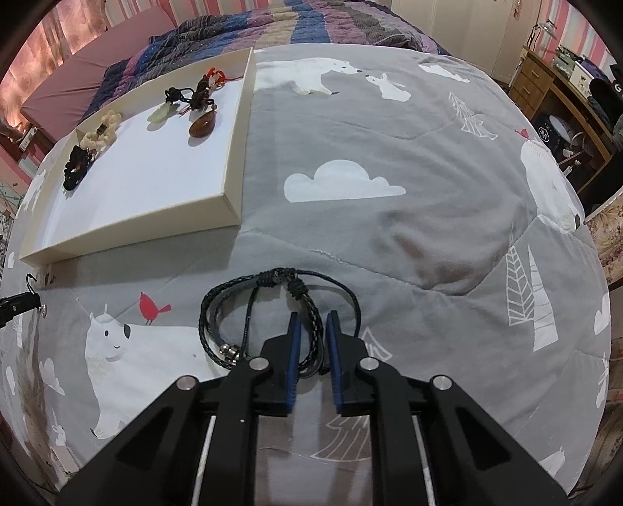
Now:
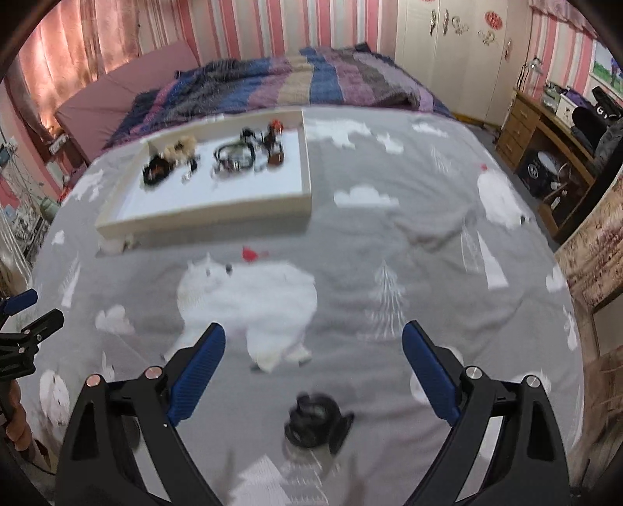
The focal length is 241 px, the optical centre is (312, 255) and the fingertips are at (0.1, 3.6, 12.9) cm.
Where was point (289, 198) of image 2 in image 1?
[196, 205]
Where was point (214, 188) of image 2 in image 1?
[124, 188]
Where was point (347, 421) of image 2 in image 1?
out of view
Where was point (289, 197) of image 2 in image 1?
[196, 204]
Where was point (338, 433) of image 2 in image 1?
out of view
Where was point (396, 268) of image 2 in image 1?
[392, 339]
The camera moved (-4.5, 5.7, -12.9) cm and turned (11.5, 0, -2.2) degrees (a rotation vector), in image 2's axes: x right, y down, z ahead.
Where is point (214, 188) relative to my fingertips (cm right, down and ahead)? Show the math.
Match in image 1: (124, 188)
Lens distortion: too large to triangulate
Depth ≈ 31.2 cm
Right of the camera ≈ -13.8 cm
Down from the camera ≈ -9.5 cm
From the fingertips = (right, down, depth) − fingertips = (-13.8, -9.5, 31.2) − (0.1, 3.6, 12.9) = (-13.9, -13.1, 18.3) cm
Between the fingers? no
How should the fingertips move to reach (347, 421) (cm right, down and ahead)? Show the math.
Match in image 1: out of view, so can't triangulate
Depth ≈ 13.7 cm
Right of the camera ≈ 2.5 cm
Down from the camera ≈ 11.6 cm
From the fingertips = (right, down, depth) − fingertips = (2.5, 11.6, 13.7) − (0.1, 3.6, 12.9) = (2.4, 8.0, 0.8) cm
Between the fingers? no
